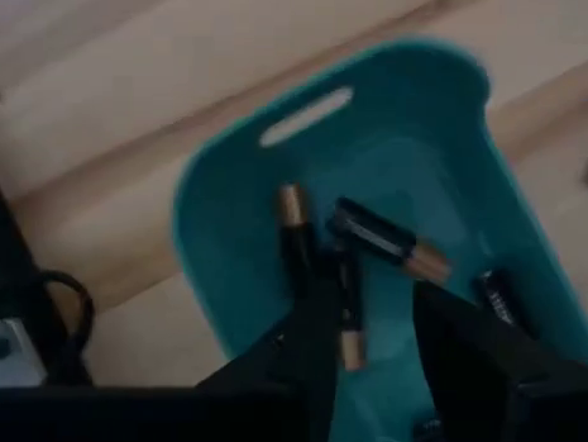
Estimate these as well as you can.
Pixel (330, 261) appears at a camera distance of 16.4 centimetres.
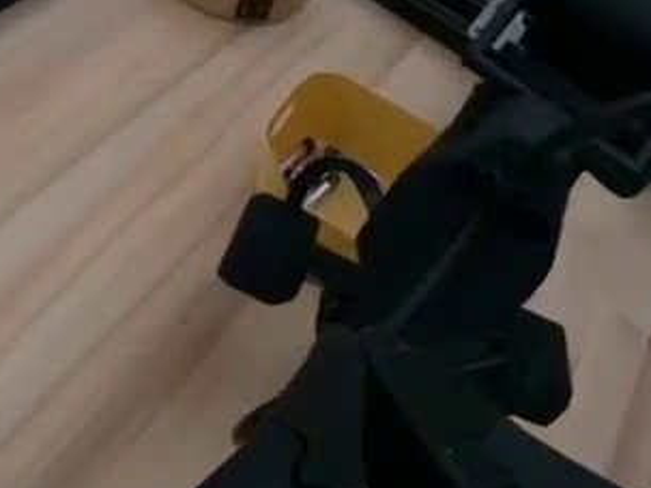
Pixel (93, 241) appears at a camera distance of 41.5 centimetres.
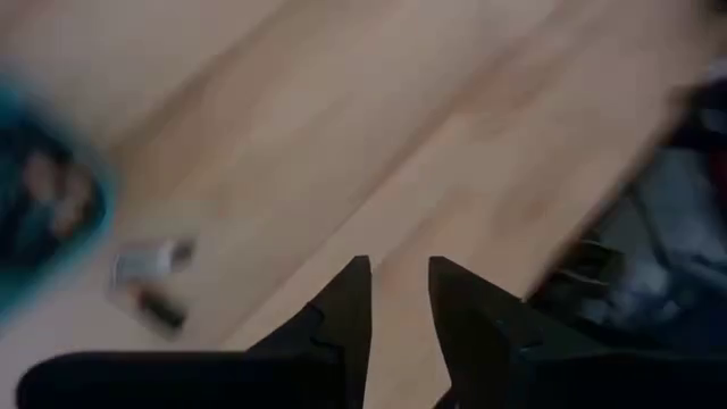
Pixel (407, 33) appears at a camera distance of 28.2 centimetres.
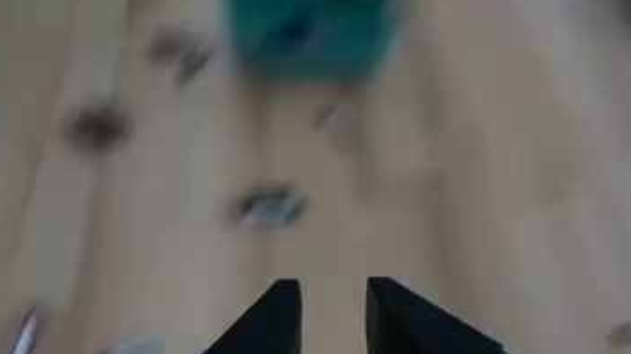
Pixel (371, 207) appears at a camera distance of 45.1 centimetres.
